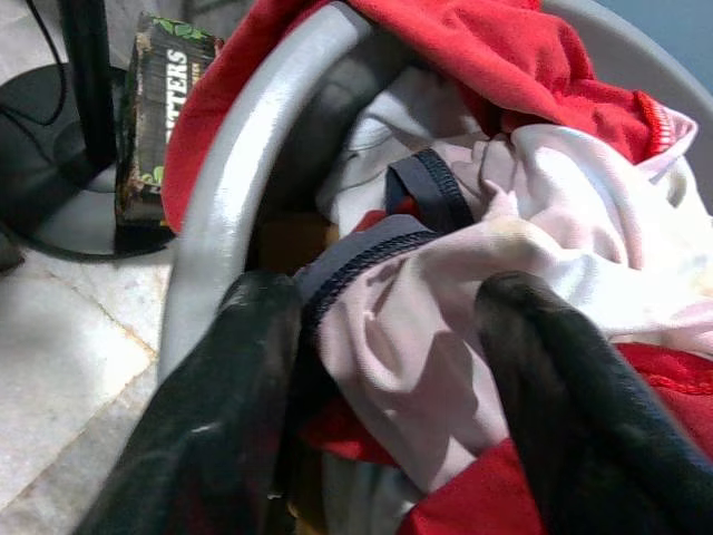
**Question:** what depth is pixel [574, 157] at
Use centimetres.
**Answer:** Roughly 13.8 centimetres

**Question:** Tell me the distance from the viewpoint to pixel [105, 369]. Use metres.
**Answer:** Roughly 0.585 metres

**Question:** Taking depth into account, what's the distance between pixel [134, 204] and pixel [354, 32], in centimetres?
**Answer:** Roughly 51.1 centimetres

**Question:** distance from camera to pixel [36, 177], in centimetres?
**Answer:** Roughly 58.1 centimetres

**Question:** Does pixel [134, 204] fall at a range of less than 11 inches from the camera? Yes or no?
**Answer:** No

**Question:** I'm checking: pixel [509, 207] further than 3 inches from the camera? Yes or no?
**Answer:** Yes

